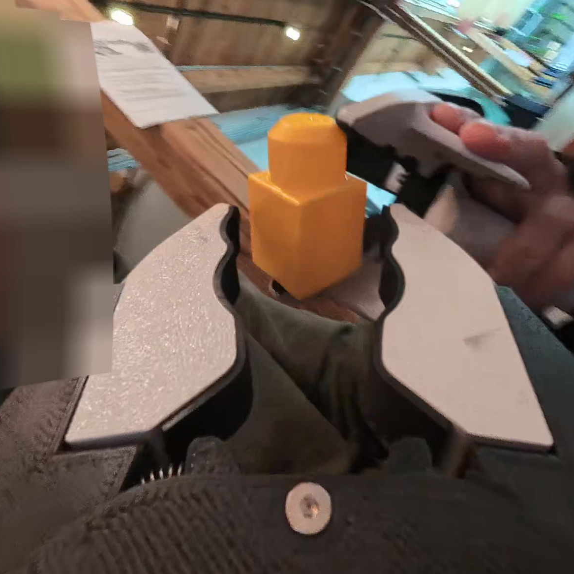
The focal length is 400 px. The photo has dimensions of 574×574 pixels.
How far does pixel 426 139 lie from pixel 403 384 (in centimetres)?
10.8

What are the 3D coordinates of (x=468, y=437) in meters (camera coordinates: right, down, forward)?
(0.029, 0.023, 0.065)

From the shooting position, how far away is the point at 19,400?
7.3cm

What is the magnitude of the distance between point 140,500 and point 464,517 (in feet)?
0.13

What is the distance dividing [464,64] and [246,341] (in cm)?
532.8

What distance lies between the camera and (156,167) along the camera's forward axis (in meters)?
1.08

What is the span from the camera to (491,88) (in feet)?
14.24

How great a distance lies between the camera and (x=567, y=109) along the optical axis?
3.225 ft

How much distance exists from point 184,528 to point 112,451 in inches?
0.74

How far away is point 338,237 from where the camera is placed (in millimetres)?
138

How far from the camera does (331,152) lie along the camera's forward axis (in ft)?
0.39

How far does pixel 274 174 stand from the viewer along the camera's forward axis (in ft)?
0.42

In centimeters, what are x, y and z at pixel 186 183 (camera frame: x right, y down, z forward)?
(-26.3, -28.5, 103.7)

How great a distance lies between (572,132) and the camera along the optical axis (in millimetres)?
628

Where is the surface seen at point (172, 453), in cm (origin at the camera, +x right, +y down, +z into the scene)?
(-1.9, 2.6, 7.1)

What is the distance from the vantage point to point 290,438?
39.6 cm
